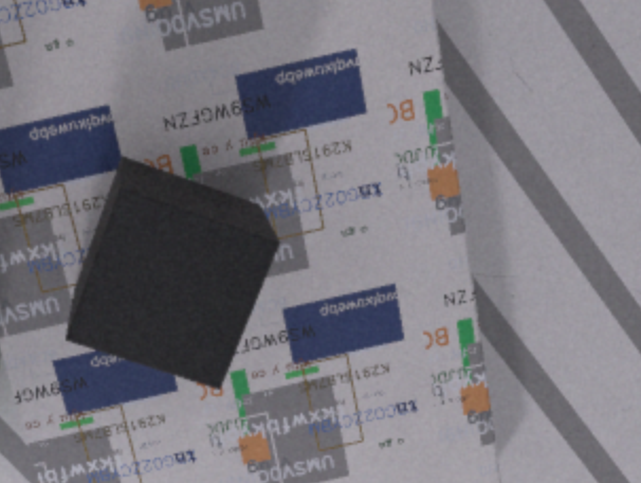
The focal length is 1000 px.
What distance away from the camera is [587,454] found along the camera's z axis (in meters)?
0.36

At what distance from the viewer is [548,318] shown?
34.7cm

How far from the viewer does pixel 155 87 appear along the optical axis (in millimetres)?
284

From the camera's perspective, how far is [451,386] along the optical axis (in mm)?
326

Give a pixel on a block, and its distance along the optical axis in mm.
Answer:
(172, 274), 254 mm

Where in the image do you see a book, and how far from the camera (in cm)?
(250, 96), 28.9 cm

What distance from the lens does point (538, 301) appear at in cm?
34.5

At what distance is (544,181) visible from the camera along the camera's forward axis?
33.3 centimetres
